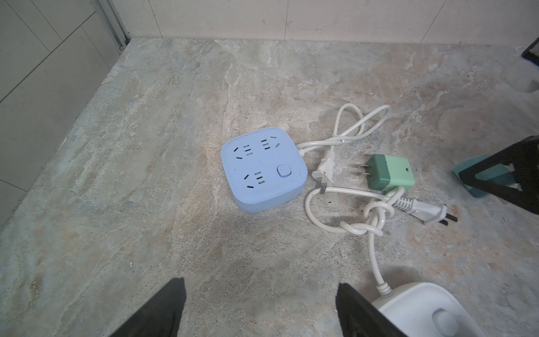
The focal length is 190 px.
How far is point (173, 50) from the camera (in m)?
0.414
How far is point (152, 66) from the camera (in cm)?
38.5
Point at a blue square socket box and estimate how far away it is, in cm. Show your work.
Position in the image: (262, 172)
Endpoints: (251, 132), (278, 205)
Apparent span = sqrt((278 - 251)**2 + (205 - 132)**2) = 78 px
True span ~ 10.0 cm
Distance = focal length * true span / apparent span = 190 * 10.0 / 78 = 24.4 cm
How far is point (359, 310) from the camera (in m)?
0.074
